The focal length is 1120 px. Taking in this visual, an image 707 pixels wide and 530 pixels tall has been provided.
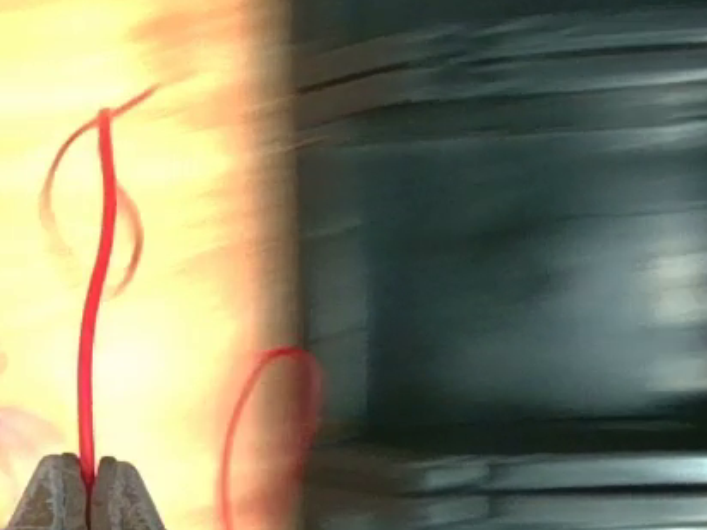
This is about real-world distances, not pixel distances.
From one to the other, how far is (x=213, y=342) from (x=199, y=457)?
0.042 meters

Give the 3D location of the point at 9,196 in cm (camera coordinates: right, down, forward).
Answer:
(-12.6, -2.6, 39.5)

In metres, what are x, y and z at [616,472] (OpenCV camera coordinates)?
(0.070, 0.058, 0.327)

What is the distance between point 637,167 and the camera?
0.408 metres

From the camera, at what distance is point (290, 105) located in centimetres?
37.2

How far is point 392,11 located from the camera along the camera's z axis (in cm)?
40.4

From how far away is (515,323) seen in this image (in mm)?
404

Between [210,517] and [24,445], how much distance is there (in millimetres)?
73

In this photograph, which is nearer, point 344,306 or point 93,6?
point 344,306

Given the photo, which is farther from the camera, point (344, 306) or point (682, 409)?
point (682, 409)

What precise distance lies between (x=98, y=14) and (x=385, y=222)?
0.127 meters

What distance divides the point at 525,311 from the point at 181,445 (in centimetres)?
12.8

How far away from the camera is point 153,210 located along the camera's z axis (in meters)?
0.400

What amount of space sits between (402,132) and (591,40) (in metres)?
0.085

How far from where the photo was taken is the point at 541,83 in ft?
1.082

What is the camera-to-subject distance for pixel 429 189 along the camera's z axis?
402 millimetres

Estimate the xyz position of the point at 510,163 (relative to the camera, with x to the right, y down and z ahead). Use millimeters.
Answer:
(50, -34, 404)

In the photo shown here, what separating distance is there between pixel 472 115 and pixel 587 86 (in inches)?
2.72

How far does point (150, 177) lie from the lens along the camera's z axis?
1.312ft

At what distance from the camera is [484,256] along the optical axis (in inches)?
15.88
